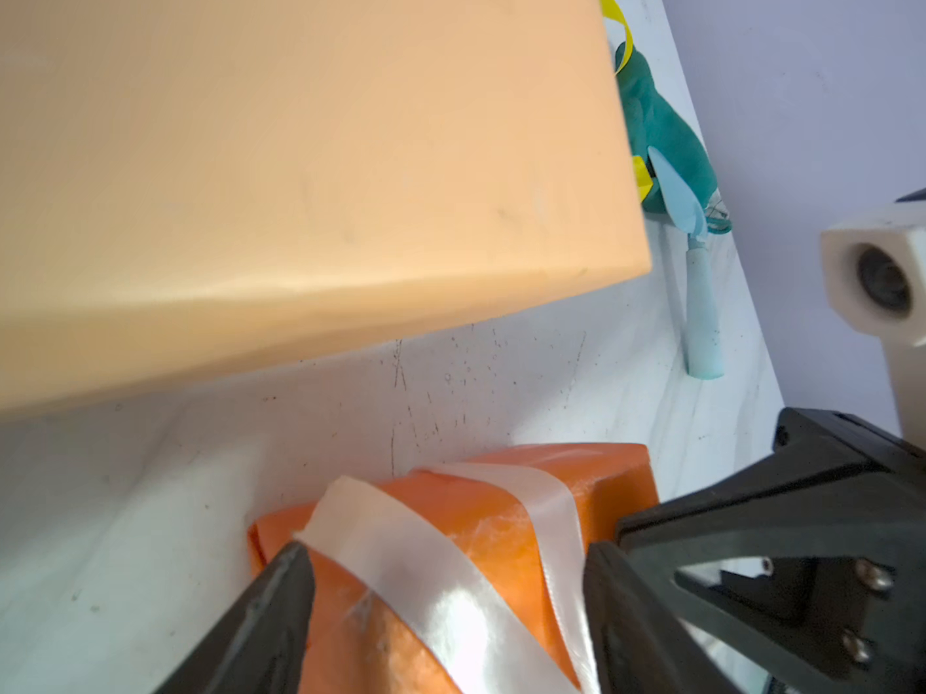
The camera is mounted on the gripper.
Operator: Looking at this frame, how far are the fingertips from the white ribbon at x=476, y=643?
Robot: 2.5 centimetres
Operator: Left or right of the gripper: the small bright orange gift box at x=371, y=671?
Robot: Left
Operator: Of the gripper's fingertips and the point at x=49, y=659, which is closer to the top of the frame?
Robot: The gripper's fingertips
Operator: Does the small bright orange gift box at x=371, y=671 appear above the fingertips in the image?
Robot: No
